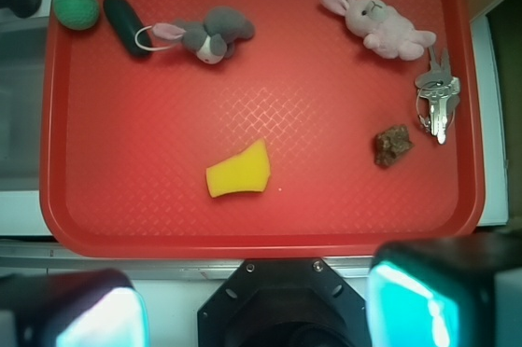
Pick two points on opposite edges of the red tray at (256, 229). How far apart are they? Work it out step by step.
Physical span ≈ 40.8 cm
Edges: (44, 104), (477, 104)
Apparent span = 477 − 44 = 433 px
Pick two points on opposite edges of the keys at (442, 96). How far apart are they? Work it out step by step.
Physical span ≈ 3.8 cm
Edges: (417, 96), (458, 96)
Apparent span = 458 − 417 = 41 px
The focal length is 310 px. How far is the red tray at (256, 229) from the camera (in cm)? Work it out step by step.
Depth = focal length × physical span / apparent span = 310 × 40.8 / 433 = 29.2 cm
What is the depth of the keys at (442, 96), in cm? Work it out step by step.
Depth = focal length × physical span / apparent span = 310 × 3.8 / 41 = 28.7 cm
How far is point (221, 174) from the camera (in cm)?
26.8
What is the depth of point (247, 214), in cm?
28.4
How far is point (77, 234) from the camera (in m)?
0.273
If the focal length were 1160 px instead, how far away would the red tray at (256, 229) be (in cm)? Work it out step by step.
Depth = focal length × physical span / apparent span = 1160 × 40.8 / 433 = 109.3 cm
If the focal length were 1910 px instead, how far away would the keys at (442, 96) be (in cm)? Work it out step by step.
Depth = focal length × physical span / apparent span = 1910 × 3.8 / 41 = 177.0 cm
